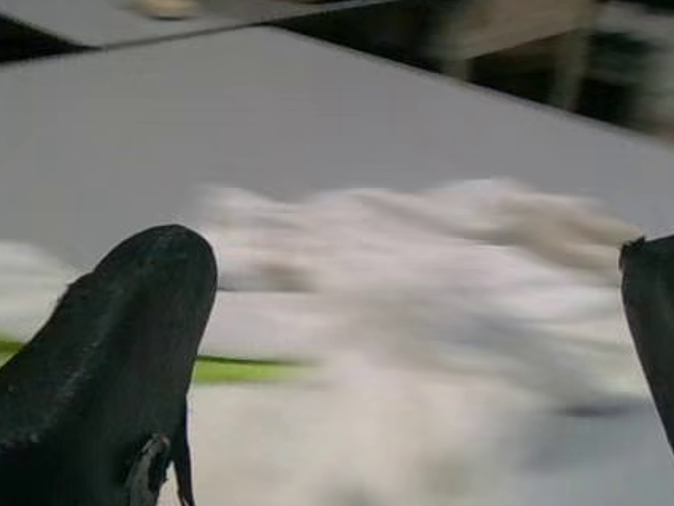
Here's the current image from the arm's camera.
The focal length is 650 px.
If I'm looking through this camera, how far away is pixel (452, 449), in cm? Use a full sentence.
The distance from the camera to pixel (452, 449) is 23.4 centimeters.
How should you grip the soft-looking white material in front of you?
Pinch a raised fold gently
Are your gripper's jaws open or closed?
Open, spread wide apart
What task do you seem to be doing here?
Probably picking up or arranging cloth
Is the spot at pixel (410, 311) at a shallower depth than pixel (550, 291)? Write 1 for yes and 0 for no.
1
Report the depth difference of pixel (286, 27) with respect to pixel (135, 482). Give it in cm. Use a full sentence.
The camera's distance to pixel (286, 27) is greater than its distance to pixel (135, 482) by 79.9 centimeters.
